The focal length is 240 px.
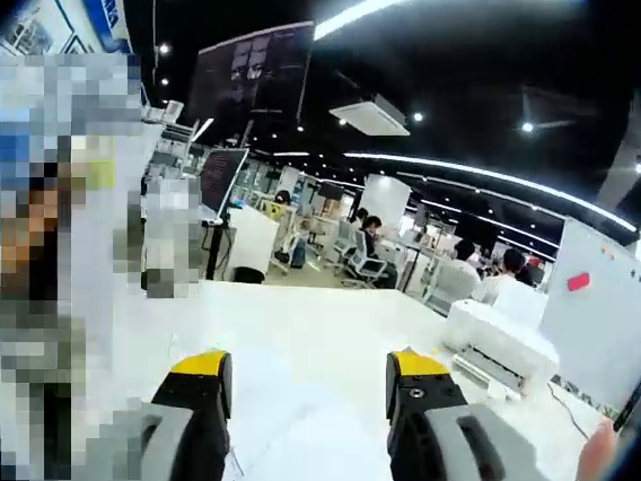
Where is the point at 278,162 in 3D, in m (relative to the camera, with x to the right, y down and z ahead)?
(-0.921, -1.744, 5.004)

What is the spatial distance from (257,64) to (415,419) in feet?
2.889

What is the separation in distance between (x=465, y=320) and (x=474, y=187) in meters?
5.321

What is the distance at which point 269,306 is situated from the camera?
580 millimetres

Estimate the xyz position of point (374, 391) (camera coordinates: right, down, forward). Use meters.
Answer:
(0.103, 0.276, 0.366)

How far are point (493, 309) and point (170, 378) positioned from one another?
3.141ft

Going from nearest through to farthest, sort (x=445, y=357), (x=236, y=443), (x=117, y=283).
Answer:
1. (x=236, y=443)
2. (x=117, y=283)
3. (x=445, y=357)

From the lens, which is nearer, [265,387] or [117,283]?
[265,387]

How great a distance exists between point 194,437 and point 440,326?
0.939 m

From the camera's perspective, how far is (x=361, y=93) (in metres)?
2.766

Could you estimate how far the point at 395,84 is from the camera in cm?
242.5

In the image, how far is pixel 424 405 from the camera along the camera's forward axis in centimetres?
6.3

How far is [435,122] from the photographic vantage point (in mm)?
2951

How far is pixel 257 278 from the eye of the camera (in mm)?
2104

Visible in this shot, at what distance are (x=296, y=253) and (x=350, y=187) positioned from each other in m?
2.762

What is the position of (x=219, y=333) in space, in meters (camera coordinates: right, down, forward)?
(-0.190, 0.176, 0.397)

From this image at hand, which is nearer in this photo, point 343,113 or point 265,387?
point 265,387

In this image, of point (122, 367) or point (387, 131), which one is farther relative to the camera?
point (387, 131)

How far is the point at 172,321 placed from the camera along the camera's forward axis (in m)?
0.370

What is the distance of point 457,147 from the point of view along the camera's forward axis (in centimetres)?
333.5

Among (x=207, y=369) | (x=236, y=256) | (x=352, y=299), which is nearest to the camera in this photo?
(x=207, y=369)

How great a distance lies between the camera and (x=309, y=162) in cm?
523.1

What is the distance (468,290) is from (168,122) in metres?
5.397
